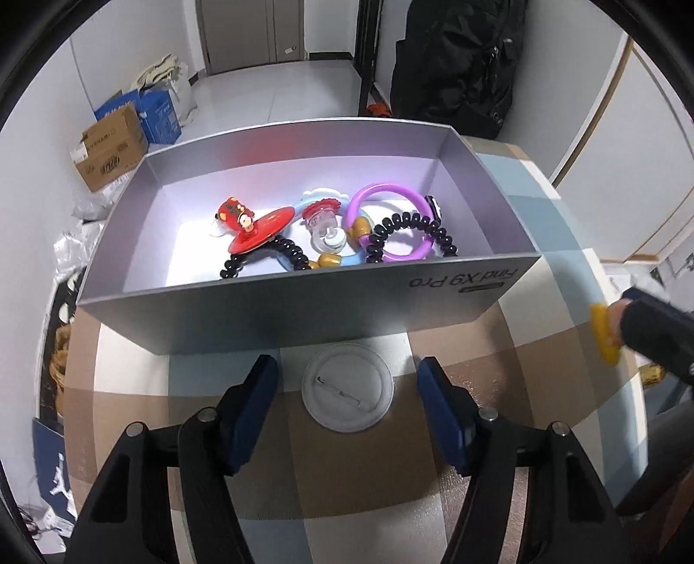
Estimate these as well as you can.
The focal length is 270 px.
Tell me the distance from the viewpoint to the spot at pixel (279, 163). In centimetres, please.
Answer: It's about 13.7 centimetres away.
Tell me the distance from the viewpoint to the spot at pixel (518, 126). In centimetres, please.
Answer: It's about 32.3 centimetres away.
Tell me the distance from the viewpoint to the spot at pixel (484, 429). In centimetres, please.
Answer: It's about 6.5 centimetres away.
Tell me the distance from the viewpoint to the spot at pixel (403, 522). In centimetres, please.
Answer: It's about 8.7 centimetres away.
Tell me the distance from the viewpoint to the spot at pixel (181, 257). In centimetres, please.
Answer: It's about 14.6 centimetres away.
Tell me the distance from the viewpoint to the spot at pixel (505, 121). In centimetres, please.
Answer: It's about 35.1 centimetres away.
